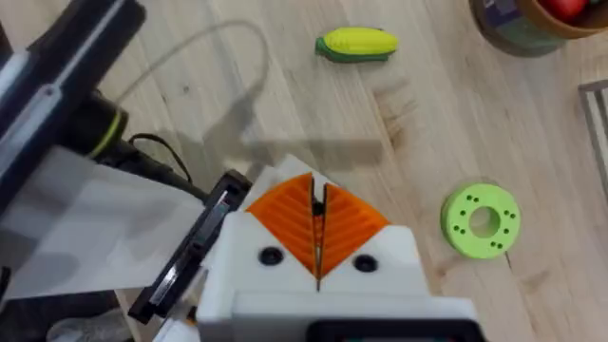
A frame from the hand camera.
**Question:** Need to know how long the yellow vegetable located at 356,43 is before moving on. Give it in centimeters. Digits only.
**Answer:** 9.1

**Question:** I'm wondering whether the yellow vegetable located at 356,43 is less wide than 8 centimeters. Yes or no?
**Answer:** Yes.

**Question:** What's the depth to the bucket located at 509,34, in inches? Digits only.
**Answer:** 14.8

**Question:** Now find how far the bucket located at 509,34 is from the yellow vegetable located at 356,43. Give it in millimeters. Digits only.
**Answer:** 167

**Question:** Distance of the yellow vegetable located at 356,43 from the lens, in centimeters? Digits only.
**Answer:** 37.0

